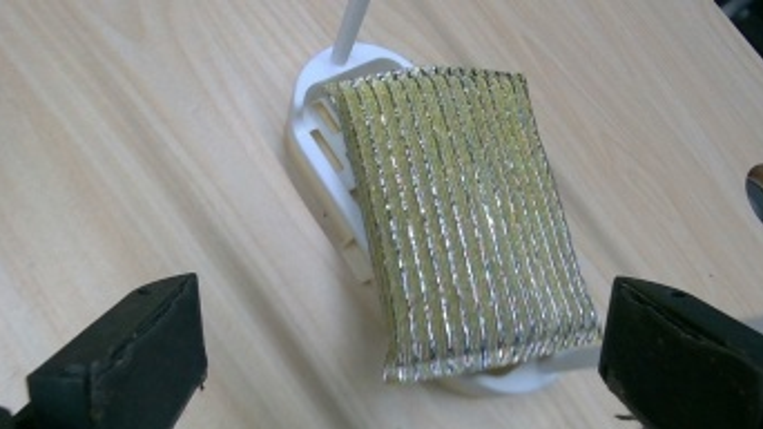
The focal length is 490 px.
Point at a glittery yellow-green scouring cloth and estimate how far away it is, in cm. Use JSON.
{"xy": [485, 296], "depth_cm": 17.9}
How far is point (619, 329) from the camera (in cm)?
8.8
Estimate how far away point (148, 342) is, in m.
0.073
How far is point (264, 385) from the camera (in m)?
0.192
